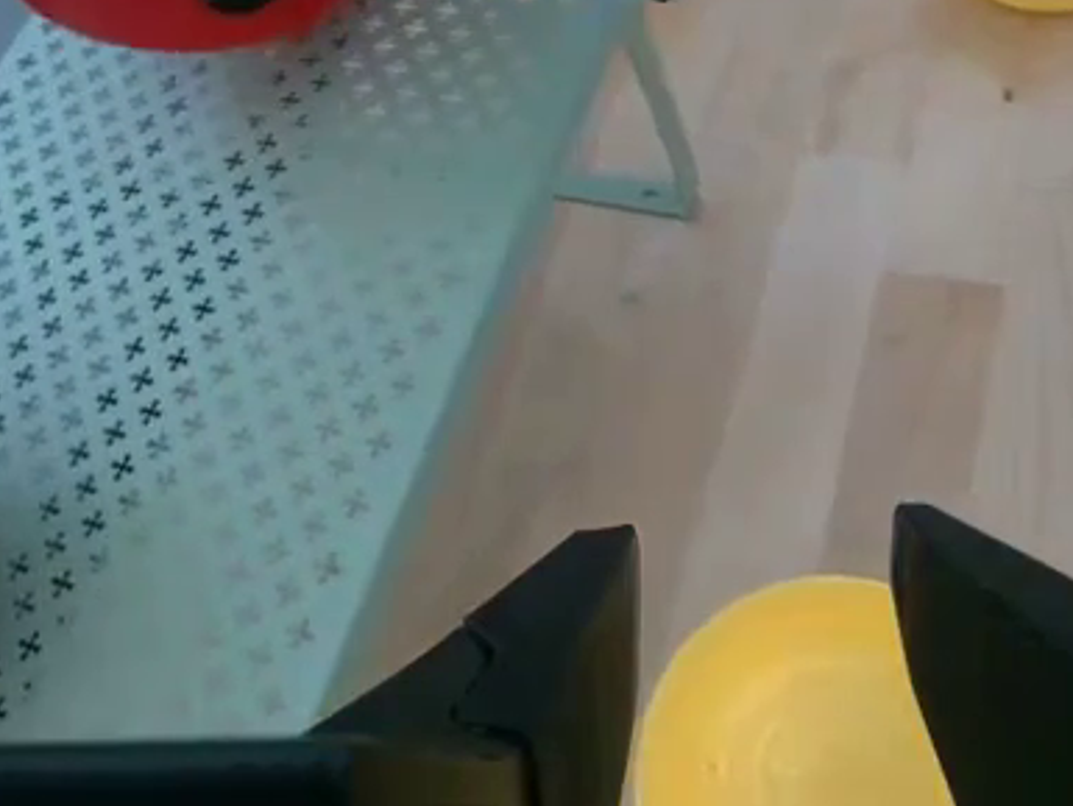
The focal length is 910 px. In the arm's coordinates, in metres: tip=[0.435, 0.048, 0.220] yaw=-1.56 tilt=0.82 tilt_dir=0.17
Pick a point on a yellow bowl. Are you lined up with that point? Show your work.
Yellow bowl: at (787, 771)
Going straight down, the gripper lands at: (812, 720)
Error right in the image ≈ -0.009 m
Error up in the image ≈ -0.016 m
Image right, in the arm's axes = (cos(yaw), sin(yaw)) = (cos(-1.56), sin(-1.56)) = (0.011, -1.000)
Image up, in the arm's axes = (-sin(yaw), cos(yaw)) = (1.000, 0.011)
Move = error right · image right + error up · image up = -0.009 · (0.011, -1.000) + (-0.016) · (1.000, 0.011) = (-0.016, 0.009) m
Target = tip + move = (0.435, 0.048) + (-0.016, 0.009) = (0.419, 0.057) m
Distance to move = √((-0.016)² + 0.009²) = 0.018 m
Lined up (within 0.02 m)? 0.018 < 0.02, so yes
